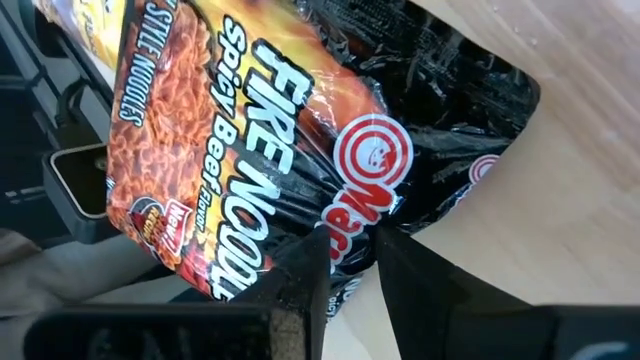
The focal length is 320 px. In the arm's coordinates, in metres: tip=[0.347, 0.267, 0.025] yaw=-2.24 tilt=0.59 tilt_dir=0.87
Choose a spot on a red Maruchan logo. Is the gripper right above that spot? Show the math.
Red Maruchan logo: at (372, 161)
Spot straight below the gripper: (352, 236)
Offset right in the image ≈ 0.006 m
Offset up in the image ≈ 0.028 m
Image right, in the arm's axes = (cos(yaw), sin(yaw)) = (cos(-2.24), sin(-2.24)) = (-0.620, -0.784)
Image up, in the arm's axes = (-sin(yaw), cos(yaw)) = (0.784, -0.620)
Move = offset right * image right + offset up * image up = 0.006 * (-0.620, -0.784) + 0.028 * (0.784, -0.620) = (0.018, -0.022) m
New position = tip + move = (0.347, 0.267) + (0.018, -0.022) = (0.365, 0.245) m
Distance to move = sqrt(0.018^2 + (-0.022)^2) = 0.028 m
Lined up (within 0.02 m)? 0.028 >= 0.02, so no
